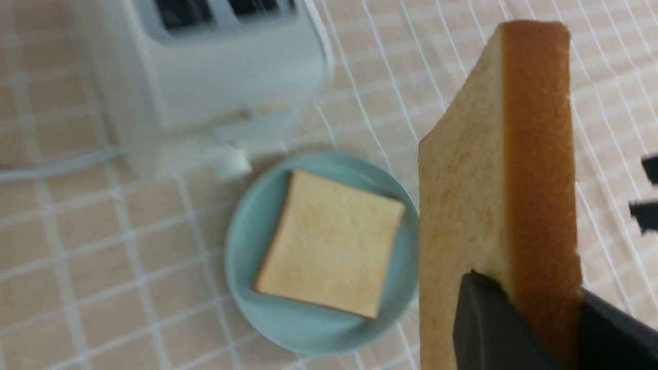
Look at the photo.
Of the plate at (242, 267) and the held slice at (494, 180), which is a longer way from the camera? Comparing how far the plate at (242, 267) and the held slice at (494, 180) are from the camera, the farther is the plate.
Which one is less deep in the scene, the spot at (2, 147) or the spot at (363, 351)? Between the spot at (2, 147) and the spot at (363, 351), the one closer to the camera is the spot at (2, 147).
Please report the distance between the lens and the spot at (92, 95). The distance between the lens and the spot at (92, 95) is 38.1 cm.
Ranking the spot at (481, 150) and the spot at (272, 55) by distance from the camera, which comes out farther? Ranking the spot at (481, 150) and the spot at (272, 55) by depth, the farther comes out as the spot at (272, 55).
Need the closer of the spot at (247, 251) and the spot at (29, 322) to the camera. Looking at the spot at (247, 251) and the spot at (29, 322), the camera sits closer to the spot at (29, 322).
